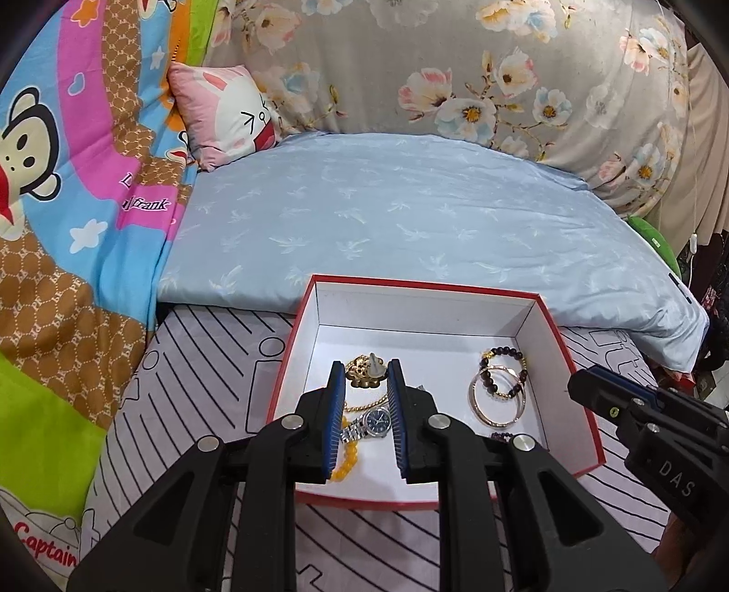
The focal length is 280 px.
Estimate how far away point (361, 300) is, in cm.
26.6
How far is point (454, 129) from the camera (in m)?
0.85
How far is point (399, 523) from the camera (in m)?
0.15
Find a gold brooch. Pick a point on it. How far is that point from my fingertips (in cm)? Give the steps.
Where the fingertips would meet: at (364, 368), depth ≈ 13.1 cm
Gold brooch: at (362, 371), depth ≈ 12.8 cm
Forward = object depth - fingertip depth = 12.8 - 13.1 = -0.3 cm
Right of the fingertips ≈ -0.1 cm
Down from the fingertips ≈ 0.1 cm
Distance = sqrt(forward^2 + right^2 + down^2) = sqrt((-0.3)^2 + (-0.1)^2 + 0.1^2) = 0.3 cm
